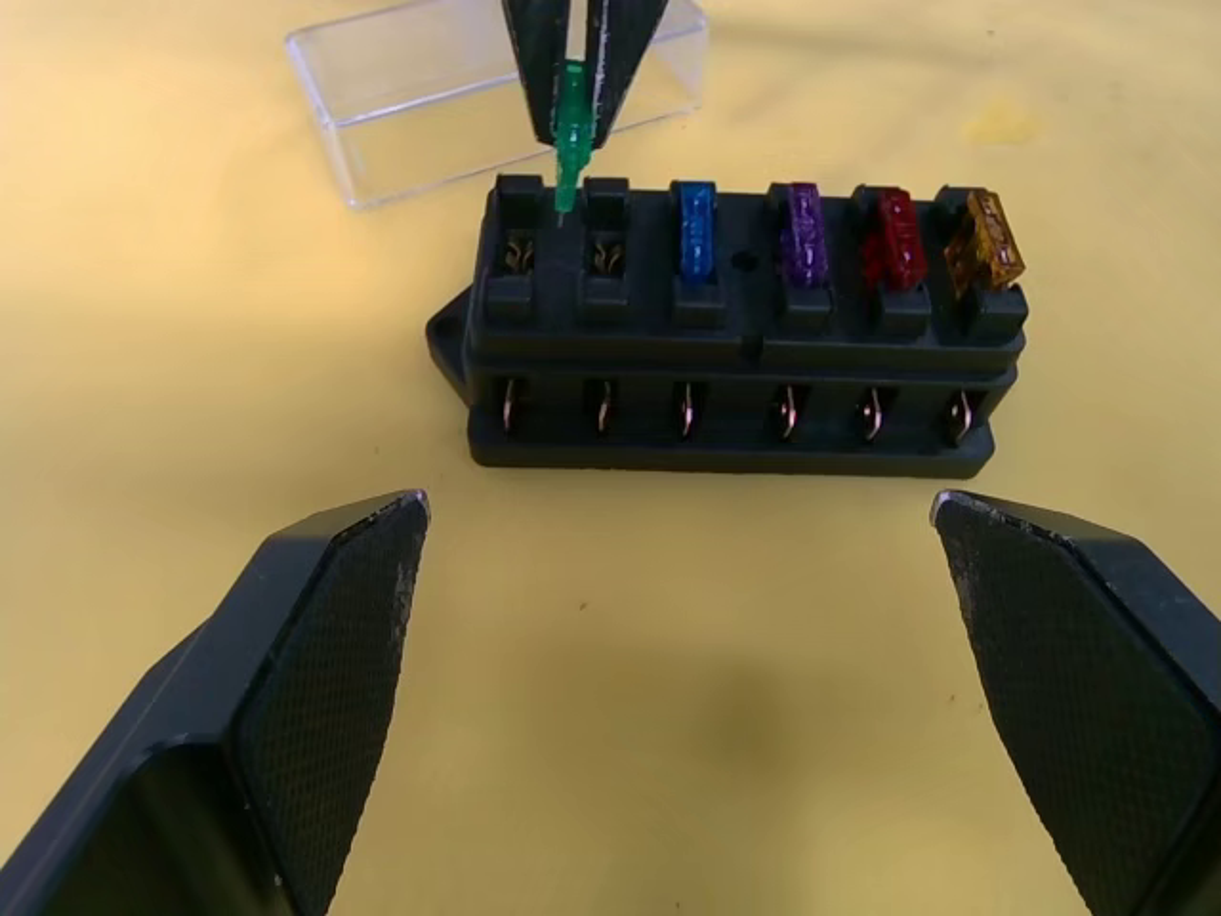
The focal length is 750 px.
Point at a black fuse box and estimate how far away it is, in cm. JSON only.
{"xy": [586, 357], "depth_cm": 13.8}
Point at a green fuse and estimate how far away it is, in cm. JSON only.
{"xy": [575, 119], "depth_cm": 11.2}
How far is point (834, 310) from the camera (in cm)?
13.8
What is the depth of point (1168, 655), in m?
0.06
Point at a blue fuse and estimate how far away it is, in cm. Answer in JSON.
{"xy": [697, 195], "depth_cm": 14.3}
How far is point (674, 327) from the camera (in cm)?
13.5
